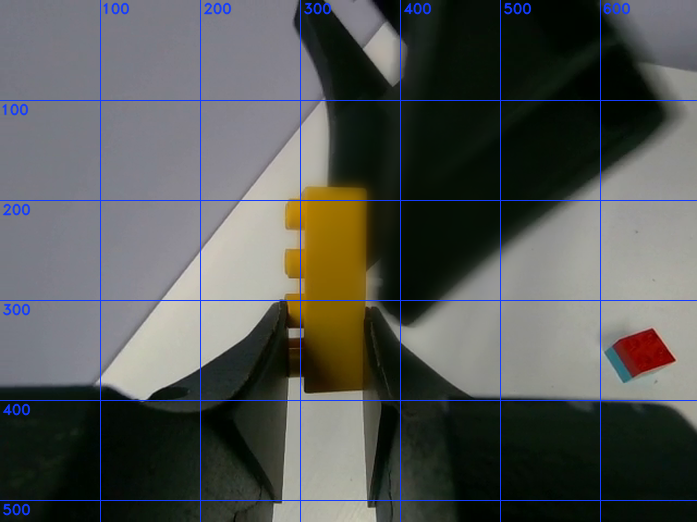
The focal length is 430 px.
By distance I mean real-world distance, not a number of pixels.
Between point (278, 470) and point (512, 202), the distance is 90 millimetres.
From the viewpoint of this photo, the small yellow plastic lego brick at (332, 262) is 129 millimetres away.
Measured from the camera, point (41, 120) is 336 millimetres away.
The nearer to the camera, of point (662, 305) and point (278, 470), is point (278, 470).
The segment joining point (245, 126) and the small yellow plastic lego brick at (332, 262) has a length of 455 millimetres.
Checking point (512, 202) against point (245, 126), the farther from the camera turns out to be point (245, 126).
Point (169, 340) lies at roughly 484 millimetres from the camera.
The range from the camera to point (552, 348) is 412 millimetres.
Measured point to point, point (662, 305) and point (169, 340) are 521 millimetres apart.
